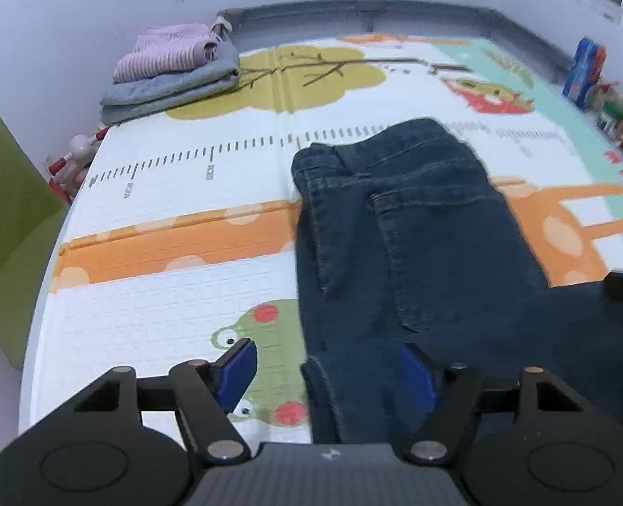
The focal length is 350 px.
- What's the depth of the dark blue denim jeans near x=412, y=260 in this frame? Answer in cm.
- 25.7 cm
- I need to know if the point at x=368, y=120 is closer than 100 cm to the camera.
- Yes
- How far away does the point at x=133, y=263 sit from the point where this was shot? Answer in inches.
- 12.8 in
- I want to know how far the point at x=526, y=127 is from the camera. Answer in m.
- 0.474 m
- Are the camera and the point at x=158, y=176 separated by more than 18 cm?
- Yes
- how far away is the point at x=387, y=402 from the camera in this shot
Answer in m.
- 0.198 m
